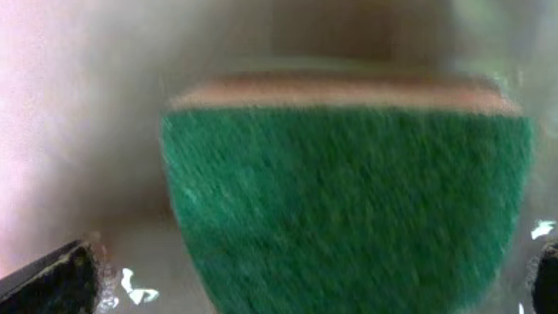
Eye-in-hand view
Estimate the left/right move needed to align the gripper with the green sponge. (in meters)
right: 0.005

